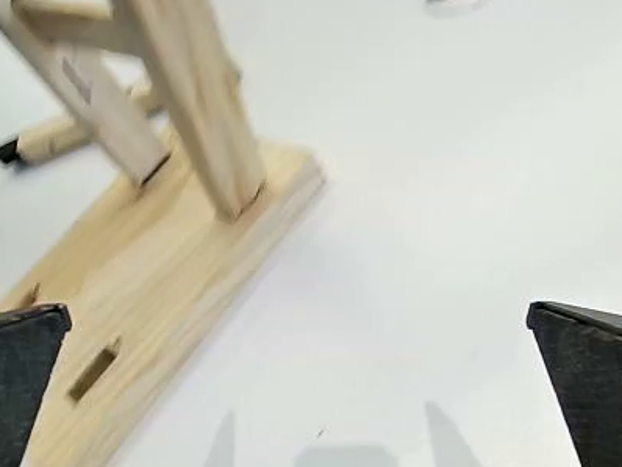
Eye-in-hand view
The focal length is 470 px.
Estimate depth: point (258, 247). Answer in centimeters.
~31.3 cm
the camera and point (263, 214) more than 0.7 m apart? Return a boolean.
false
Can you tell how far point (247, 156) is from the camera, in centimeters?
~29.8 cm
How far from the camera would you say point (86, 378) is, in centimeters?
~27.0 cm
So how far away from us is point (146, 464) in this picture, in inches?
~9.9 in
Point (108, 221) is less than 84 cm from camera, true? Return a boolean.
true
